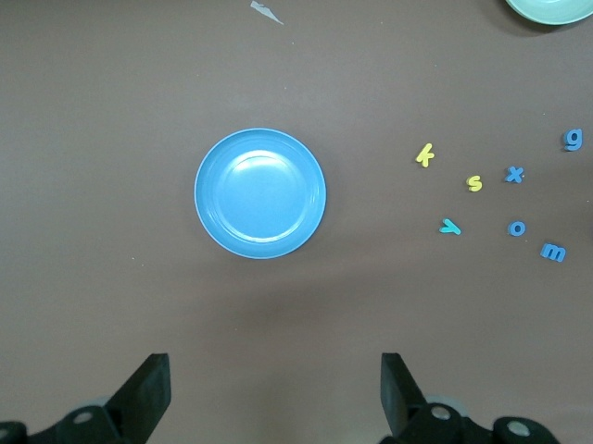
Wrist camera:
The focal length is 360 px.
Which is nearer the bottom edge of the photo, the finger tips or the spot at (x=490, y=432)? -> the spot at (x=490, y=432)
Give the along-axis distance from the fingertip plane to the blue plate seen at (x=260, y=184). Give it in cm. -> 40.3 cm
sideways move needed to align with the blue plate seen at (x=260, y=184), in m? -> 0.050 m to the left
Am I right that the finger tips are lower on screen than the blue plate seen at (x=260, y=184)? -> yes
